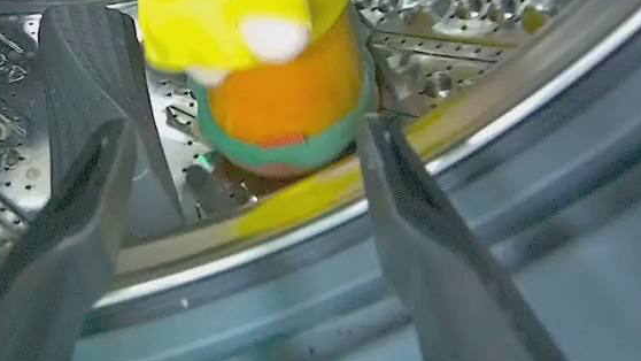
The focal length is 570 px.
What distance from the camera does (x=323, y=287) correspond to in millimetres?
149

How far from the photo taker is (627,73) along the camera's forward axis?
13.4 centimetres

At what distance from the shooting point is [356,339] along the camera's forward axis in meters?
0.14

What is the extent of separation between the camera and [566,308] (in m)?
0.13

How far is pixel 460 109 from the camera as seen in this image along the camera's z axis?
0.512 feet

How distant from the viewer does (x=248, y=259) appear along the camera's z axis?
156 millimetres

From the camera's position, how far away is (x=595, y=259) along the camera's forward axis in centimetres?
13.0
